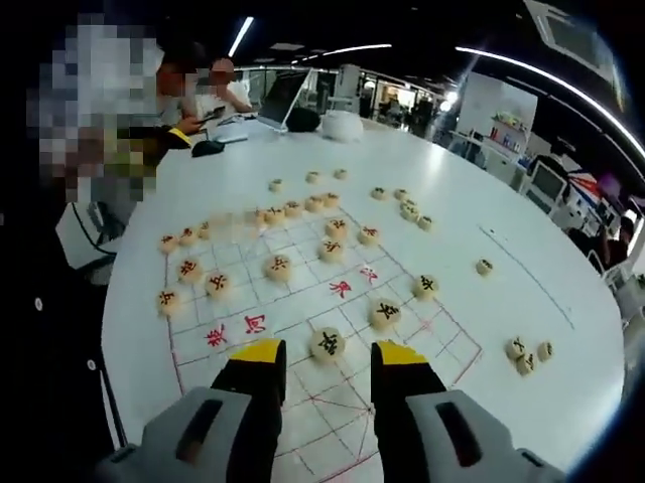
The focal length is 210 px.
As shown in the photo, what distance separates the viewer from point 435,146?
0.853m

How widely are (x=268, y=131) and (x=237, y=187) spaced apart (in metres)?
0.467

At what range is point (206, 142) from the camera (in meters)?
0.468

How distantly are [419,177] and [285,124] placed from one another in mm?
526

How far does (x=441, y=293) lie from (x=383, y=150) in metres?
0.534

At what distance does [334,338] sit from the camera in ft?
0.485

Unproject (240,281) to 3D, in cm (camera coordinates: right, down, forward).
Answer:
(-8.5, 3.7, 19.2)

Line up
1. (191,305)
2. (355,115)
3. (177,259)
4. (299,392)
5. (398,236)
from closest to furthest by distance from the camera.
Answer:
(299,392) → (191,305) → (177,259) → (398,236) → (355,115)

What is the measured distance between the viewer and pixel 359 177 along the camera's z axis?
0.408 meters

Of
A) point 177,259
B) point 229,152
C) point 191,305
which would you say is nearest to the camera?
point 191,305

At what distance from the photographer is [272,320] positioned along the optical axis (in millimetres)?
165

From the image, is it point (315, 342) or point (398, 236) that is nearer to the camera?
point (315, 342)

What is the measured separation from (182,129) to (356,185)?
0.902 metres

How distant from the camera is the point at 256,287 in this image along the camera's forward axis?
0.189m

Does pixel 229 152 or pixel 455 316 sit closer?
pixel 455 316

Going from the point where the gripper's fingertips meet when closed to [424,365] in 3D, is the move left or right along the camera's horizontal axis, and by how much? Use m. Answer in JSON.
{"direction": "right", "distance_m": 0.035}

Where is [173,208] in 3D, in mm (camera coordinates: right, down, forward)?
(-246, -55, 273)

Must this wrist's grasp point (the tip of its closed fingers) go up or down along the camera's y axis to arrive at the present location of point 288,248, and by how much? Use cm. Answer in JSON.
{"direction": "up", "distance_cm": 5.0}

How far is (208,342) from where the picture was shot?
13.9 centimetres

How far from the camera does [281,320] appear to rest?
0.167m

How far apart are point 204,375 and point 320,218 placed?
0.749 ft

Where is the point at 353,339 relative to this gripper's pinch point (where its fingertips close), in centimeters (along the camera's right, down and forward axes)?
(0.9, 2.4, 3.2)

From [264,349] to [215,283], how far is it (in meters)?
0.111

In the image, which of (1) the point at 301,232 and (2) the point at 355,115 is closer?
(1) the point at 301,232

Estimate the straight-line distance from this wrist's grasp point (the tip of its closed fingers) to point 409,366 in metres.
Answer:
0.052

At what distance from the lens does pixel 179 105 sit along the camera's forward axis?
0.740 metres

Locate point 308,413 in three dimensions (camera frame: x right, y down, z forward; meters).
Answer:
(-0.013, 0.117, 0.111)
